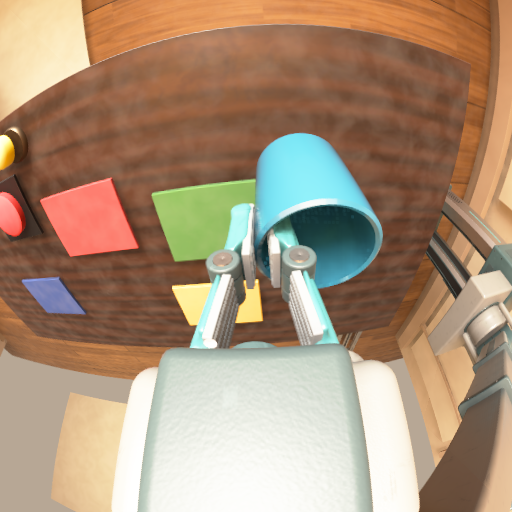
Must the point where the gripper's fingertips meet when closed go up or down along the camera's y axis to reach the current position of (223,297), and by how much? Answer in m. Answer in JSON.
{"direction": "down", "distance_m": 0.027}

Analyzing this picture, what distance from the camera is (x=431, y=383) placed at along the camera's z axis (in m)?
1.57

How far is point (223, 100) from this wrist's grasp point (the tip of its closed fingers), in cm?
23.6

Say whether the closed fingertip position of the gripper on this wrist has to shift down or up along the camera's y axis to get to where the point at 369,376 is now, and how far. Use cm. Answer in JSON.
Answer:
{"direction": "down", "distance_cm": 4.0}

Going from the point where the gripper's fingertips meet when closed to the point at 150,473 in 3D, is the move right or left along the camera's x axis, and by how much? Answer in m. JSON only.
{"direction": "left", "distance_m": 0.017}

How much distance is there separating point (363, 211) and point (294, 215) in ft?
0.29

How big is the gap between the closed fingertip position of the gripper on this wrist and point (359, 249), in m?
0.06

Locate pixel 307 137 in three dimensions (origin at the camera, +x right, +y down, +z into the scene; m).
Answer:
(0.034, -0.078, 0.147)

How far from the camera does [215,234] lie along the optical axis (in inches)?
15.78

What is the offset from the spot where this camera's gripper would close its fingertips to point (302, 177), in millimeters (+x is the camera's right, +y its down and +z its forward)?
(19, -26, -22)

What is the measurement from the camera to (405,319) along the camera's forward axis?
83.47 inches

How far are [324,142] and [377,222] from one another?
74 millimetres

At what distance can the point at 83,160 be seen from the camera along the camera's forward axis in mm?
301

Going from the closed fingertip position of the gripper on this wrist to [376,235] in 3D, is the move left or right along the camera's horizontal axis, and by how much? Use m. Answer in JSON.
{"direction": "right", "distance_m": 0.059}

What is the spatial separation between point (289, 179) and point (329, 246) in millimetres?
65

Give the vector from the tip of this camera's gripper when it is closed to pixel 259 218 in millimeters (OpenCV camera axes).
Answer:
(-1, -7, -14)

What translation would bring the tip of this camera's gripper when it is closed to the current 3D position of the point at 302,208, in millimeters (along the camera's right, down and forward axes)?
(17, -8, -34)

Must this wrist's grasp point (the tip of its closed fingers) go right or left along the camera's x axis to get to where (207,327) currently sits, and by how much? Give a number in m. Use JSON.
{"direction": "left", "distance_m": 0.019}

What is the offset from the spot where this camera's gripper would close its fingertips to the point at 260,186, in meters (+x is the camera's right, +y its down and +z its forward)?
(0.000, -0.029, 0.003)

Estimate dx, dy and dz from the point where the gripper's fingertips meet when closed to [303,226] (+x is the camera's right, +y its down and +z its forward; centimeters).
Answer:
(3.3, -1.0, 4.6)
